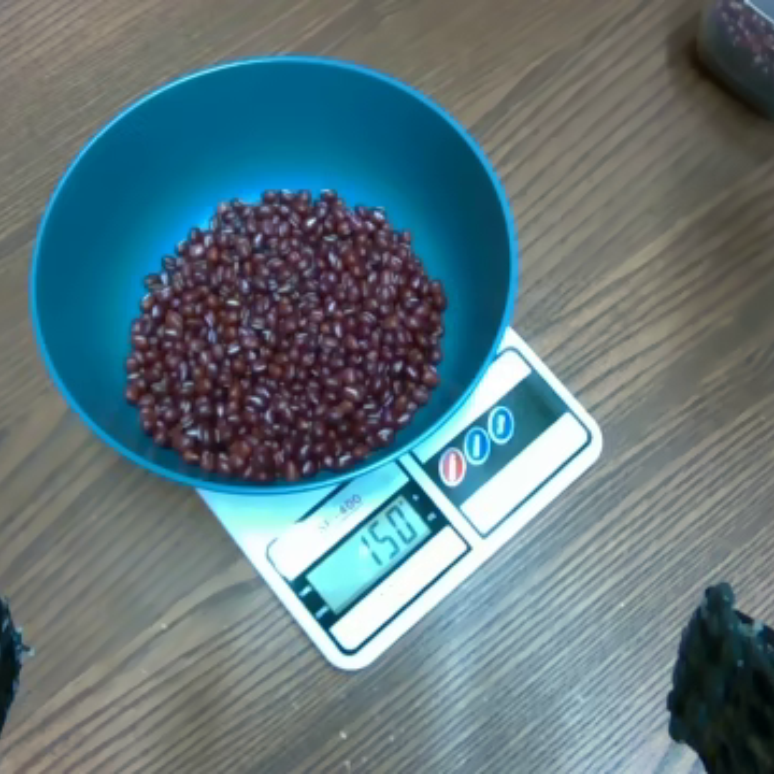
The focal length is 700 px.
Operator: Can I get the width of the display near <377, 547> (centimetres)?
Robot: 2.2 cm
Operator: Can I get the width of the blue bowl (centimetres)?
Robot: 16.7 cm
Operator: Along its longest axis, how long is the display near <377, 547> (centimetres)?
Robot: 5.2 cm
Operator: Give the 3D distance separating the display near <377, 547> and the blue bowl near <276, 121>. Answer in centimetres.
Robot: 18.2 cm
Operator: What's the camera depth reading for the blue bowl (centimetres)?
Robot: 29.0 cm
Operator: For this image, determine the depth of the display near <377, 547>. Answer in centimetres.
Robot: 29.2 cm
